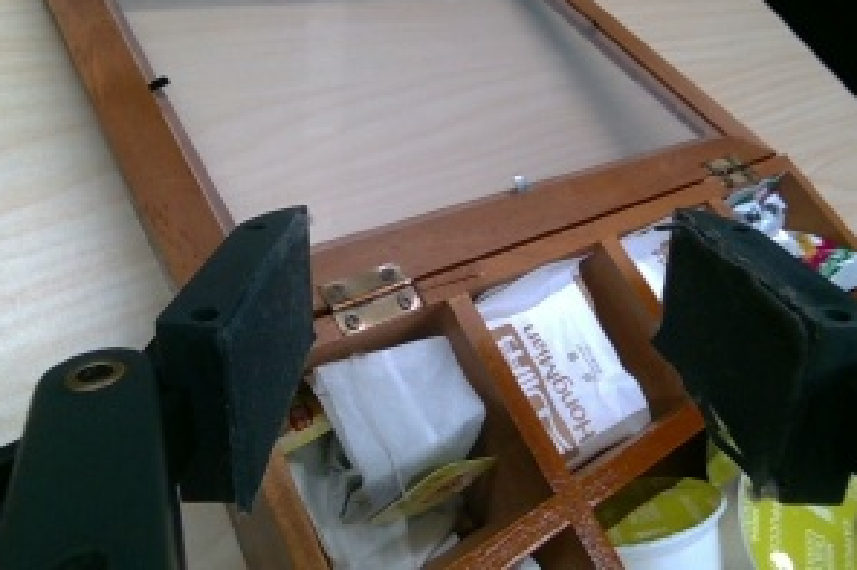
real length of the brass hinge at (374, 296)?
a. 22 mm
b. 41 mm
a

